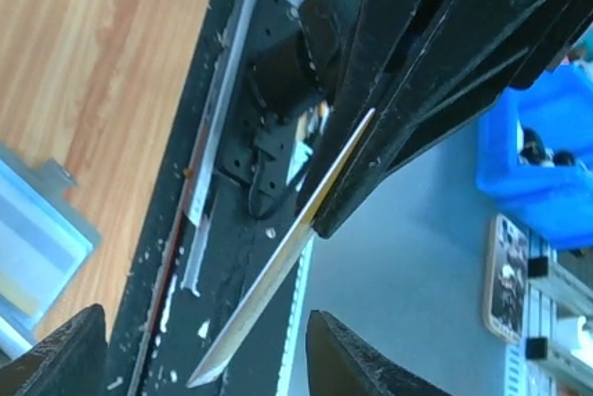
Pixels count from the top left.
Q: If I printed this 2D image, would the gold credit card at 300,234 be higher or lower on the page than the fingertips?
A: Higher.
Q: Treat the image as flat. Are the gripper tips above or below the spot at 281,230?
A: Below.
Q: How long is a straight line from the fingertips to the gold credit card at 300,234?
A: 4.5 cm.
